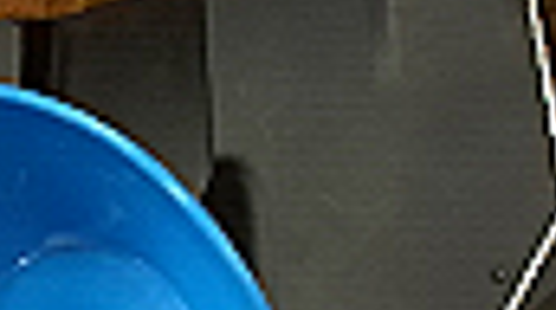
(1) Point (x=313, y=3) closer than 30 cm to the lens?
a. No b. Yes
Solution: a.
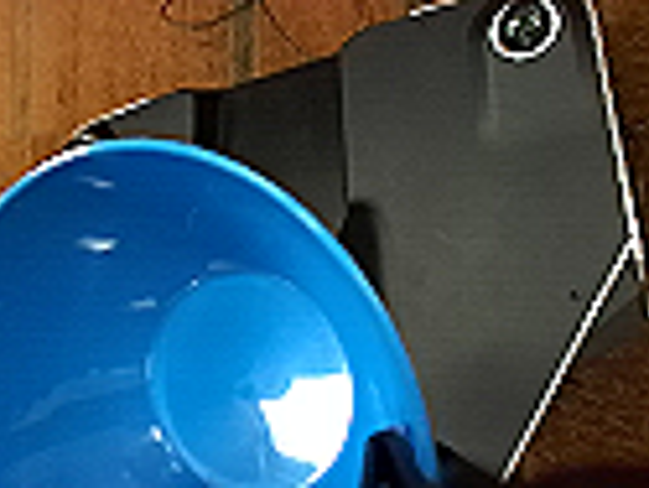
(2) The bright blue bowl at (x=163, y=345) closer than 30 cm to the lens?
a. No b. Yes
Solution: b.
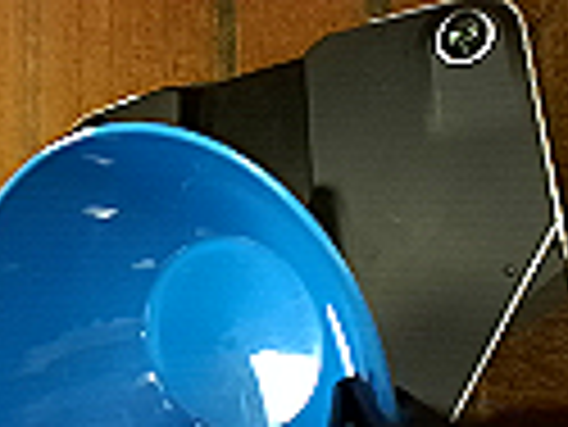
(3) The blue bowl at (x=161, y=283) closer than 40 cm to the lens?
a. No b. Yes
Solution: b.
